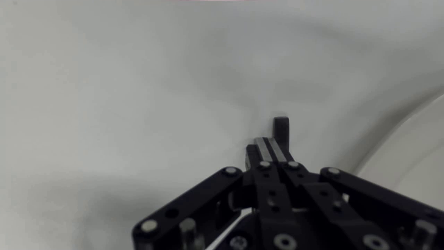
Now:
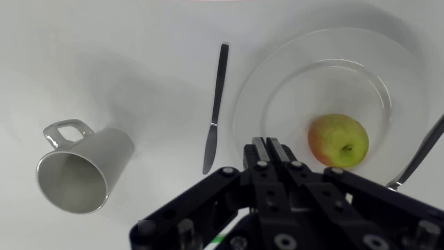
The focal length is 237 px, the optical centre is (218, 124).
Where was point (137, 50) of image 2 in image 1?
[108, 159]
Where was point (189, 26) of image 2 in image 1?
[202, 99]
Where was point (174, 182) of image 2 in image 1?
out of view
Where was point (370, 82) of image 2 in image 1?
out of view
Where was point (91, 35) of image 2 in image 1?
[15, 150]
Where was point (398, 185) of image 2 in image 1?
out of view
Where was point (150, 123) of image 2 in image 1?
out of view
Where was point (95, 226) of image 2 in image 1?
out of view
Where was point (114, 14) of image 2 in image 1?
[50, 104]
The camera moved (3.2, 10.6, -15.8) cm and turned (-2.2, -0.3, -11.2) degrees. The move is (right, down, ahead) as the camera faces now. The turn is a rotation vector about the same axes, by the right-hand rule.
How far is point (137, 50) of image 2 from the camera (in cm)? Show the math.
Same point in image 1: (108, 159)
Lens distortion: small
Corrected for the turn = (108, 159) rotated by (2.2, 0.3, 11.2) degrees = (106, 128)
Parallax in y = 128 - 50 = 78 px
Pixels from centre = 128 - 124 = 4 px
Depth = (focal length * move down - pixels from centre * move ahead) / parallax = (237 * 10.6 - 4 * (-15.8)) / 78 = (2512.2 - (-63.2)) / 78 = 2575.4 / 78 = 33.0 cm
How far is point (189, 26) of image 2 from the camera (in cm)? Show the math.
Same point in image 1: (202, 99)
Lens distortion: small
Corrected for the turn = (202, 99) rotated by (2.2, 0.3, 11.2) degrees = (209, 87)
Parallax in y = 87 - 26 = 61 px
Pixels from centre = 87 - 124 = -37 px
Depth = (focal length * move down - pixels from centre * move ahead) / parallax = (237 * 10.6 - (-37) * (-15.8)) / 61 = (2512.2 - 584.6) / 61 = 1927.6 / 61 = 31.6 cm
